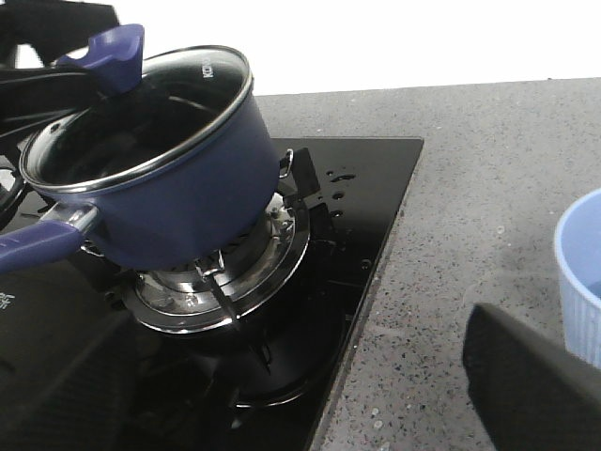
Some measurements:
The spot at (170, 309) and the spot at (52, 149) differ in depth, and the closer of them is the spot at (52, 149).
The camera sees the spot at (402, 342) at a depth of 30.5 centimeters.
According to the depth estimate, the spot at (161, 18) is 59.7 centimeters from the camera.
